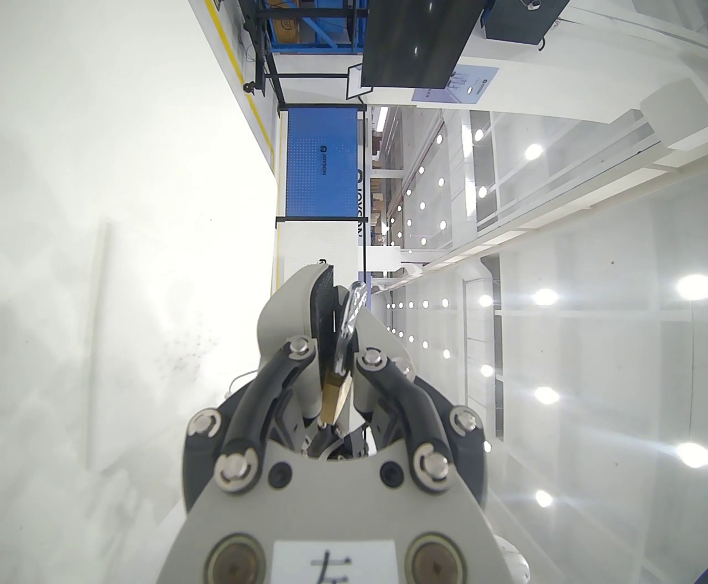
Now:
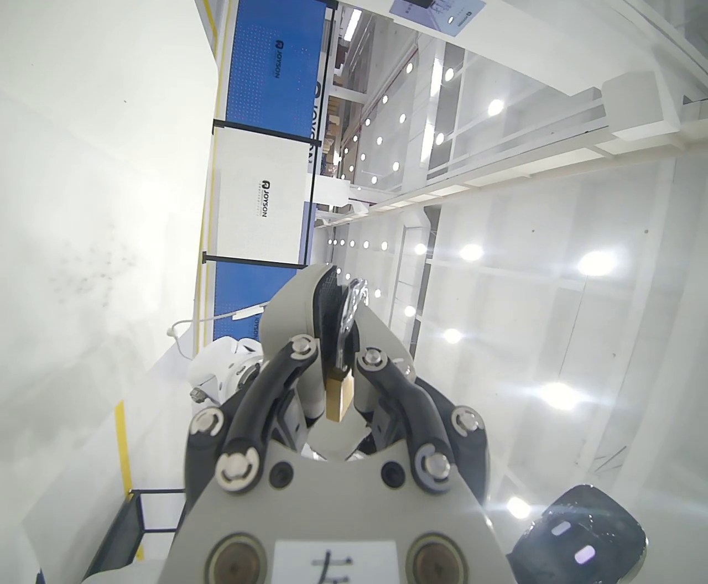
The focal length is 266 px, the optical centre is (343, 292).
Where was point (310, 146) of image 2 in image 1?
[358, 223]
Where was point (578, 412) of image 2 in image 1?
out of view
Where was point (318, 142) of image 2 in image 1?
[365, 218]
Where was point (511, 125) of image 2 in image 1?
[555, 164]
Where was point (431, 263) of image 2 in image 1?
[501, 314]
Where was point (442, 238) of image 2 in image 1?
[507, 286]
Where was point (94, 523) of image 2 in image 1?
out of view
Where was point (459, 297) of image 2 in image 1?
[544, 349]
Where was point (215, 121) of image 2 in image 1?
[277, 218]
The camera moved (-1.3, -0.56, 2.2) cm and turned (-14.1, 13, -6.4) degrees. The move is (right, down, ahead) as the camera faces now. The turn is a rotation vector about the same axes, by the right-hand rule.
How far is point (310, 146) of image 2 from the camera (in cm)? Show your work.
Match in image 1: (358, 223)
Lens distortion: small
Corrected for the turn = (358, 223) rotated by (14.1, -13, 6.4) degrees = (308, 144)
Shift in x = 308 - 310 = -2 px, too small to triangulate
Depth by eye ≈ 291.9 cm
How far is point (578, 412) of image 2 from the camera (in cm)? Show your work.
Match in image 1: out of view, so can't triangulate
Depth by eye ≈ 340.3 cm
